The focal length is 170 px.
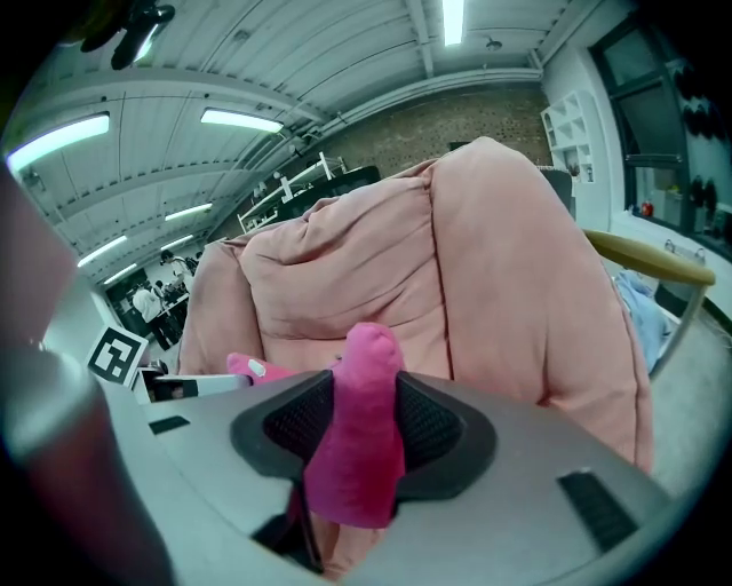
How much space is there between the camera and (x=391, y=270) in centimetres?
22.5

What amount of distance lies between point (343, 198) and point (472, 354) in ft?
0.876

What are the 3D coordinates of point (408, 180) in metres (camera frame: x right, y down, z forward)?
(0.060, -0.154, 0.219)

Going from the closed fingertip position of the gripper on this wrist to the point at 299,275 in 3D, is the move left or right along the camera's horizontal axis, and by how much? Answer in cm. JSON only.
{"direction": "left", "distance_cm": 9.7}

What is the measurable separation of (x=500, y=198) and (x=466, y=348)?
0.164m

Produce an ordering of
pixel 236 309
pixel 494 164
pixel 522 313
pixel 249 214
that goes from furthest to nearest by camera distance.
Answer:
pixel 249 214 > pixel 236 309 > pixel 494 164 > pixel 522 313

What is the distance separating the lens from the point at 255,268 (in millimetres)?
270

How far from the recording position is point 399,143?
2.364 meters

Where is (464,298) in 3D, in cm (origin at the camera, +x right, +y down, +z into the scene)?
(10.9, 1.1, 17.7)

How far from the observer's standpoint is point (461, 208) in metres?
0.176

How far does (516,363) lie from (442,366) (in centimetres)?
10.0

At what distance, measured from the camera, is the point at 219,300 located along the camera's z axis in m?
0.273

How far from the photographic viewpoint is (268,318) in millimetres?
287

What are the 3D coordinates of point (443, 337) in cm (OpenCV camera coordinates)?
(10.2, 6.5, 21.4)

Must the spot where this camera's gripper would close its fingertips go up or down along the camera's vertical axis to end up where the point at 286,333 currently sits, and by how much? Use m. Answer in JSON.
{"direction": "down", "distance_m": 0.029}

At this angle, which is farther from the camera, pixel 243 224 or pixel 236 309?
pixel 243 224

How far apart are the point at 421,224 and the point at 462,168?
9.2 centimetres

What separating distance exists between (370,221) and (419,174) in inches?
4.35

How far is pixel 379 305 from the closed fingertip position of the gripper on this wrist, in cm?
13.3

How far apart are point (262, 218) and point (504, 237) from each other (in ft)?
15.202

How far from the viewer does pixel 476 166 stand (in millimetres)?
162

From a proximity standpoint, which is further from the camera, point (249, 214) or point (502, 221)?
point (249, 214)

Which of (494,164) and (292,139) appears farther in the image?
(292,139)

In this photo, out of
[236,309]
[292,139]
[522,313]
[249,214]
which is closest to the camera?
[522,313]

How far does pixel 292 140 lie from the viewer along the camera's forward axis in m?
2.401

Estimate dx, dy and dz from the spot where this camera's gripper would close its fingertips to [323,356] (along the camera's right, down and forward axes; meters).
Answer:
(-0.067, 0.061, 0.166)

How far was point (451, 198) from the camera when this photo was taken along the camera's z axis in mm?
188
